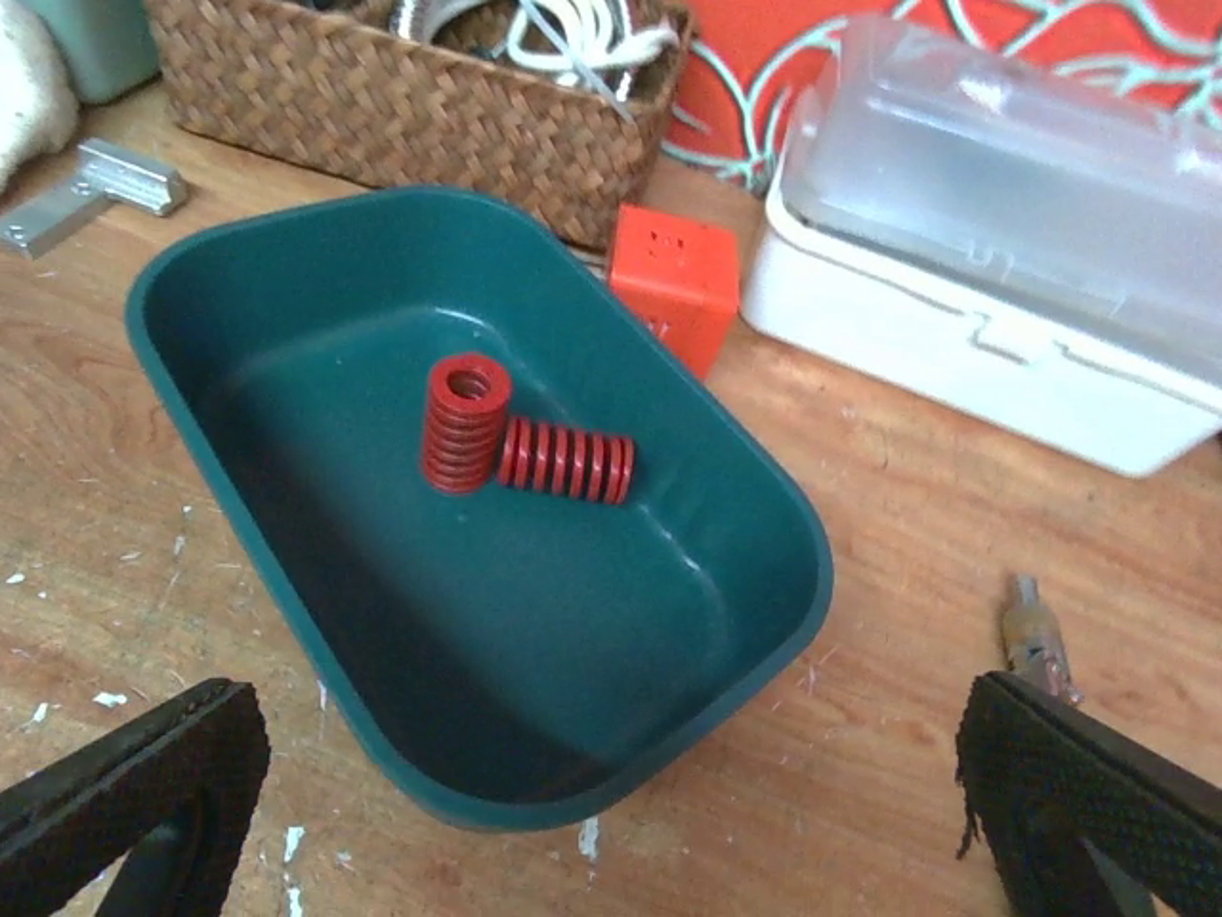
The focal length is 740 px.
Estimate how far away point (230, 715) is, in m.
0.088
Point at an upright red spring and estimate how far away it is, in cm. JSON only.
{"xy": [461, 421], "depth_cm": 26.7}
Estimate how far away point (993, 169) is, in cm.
32.3
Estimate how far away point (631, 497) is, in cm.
31.6
